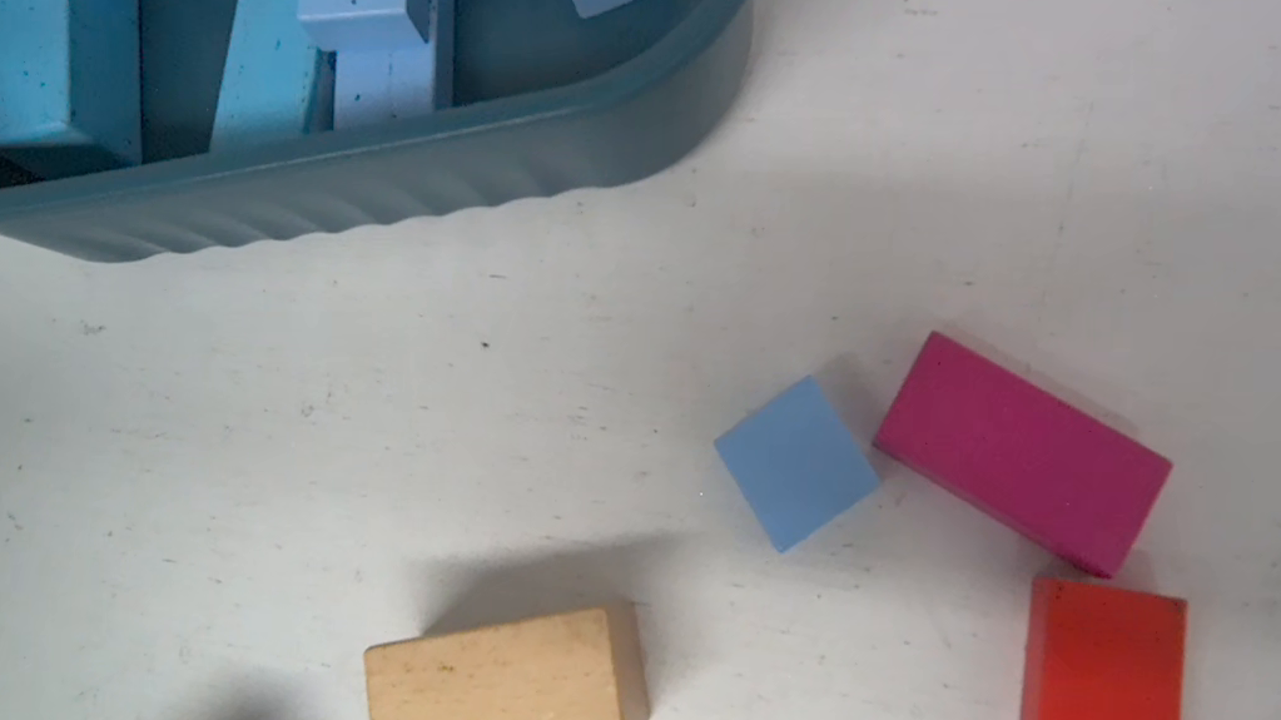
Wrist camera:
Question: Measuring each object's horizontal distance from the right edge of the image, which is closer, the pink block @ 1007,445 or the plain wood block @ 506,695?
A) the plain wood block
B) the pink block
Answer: B

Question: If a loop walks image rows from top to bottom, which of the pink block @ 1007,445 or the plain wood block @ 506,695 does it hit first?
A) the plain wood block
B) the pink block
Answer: B

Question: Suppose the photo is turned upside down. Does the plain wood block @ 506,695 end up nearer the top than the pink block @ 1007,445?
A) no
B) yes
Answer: B

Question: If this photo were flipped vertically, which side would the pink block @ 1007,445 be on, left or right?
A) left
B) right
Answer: B

